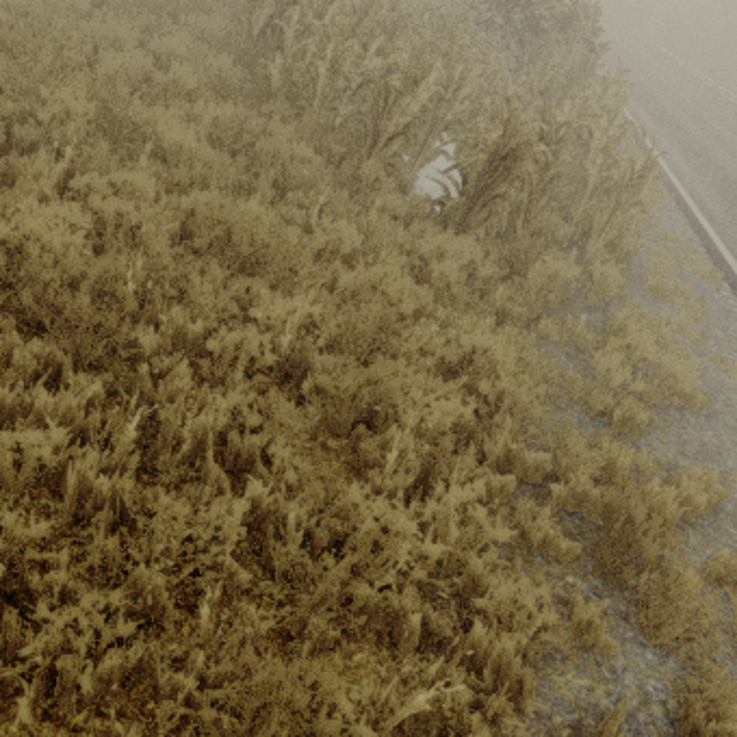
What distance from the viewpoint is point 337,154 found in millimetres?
8895

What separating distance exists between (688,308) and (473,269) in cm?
345

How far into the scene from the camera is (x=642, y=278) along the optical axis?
9775 mm

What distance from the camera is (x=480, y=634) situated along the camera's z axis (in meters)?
3.76

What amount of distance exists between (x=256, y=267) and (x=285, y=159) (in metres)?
2.33

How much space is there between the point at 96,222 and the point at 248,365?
6.47 feet

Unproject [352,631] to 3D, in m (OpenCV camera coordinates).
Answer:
(-0.10, 1.41, 3.85)

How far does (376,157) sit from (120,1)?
5.25 m

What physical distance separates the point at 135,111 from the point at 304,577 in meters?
5.15

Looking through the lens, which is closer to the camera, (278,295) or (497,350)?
(278,295)

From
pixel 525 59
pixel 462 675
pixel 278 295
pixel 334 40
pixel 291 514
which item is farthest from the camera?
pixel 525 59

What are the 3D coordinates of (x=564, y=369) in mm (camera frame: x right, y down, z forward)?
(1808, -17, 6605)

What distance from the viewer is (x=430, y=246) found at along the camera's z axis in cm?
708

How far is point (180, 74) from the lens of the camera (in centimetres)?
828

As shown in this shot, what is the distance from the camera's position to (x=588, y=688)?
13.1ft

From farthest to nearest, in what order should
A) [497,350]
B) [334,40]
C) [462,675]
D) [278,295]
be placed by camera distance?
1. [334,40]
2. [497,350]
3. [278,295]
4. [462,675]

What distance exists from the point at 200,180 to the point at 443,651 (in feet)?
15.3

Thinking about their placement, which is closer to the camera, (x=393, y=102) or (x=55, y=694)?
(x=55, y=694)

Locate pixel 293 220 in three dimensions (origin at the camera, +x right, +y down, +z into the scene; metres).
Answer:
(-0.80, -1.57, 7.10)

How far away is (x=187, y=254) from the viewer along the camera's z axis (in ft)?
18.8

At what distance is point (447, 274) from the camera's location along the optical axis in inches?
279

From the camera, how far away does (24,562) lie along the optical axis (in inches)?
124

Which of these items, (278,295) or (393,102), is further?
(393,102)
